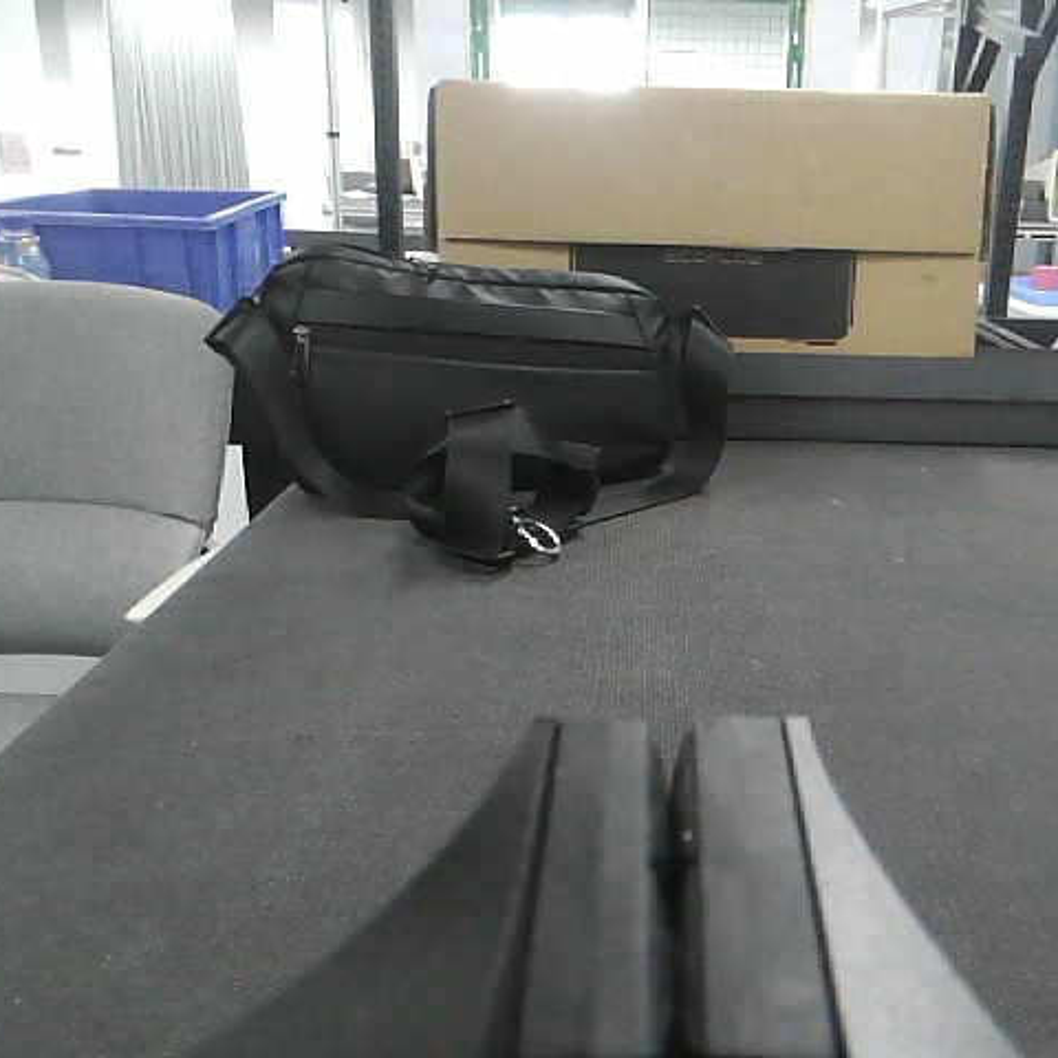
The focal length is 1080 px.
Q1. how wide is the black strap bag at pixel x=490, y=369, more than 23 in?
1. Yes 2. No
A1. 2.

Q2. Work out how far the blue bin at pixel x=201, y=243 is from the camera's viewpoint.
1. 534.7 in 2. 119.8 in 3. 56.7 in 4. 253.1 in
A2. 3.

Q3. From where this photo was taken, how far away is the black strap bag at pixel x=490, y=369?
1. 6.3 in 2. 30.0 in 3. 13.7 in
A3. 2.

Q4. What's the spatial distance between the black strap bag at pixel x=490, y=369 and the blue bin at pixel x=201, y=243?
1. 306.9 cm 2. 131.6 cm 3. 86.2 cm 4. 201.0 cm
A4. 3.

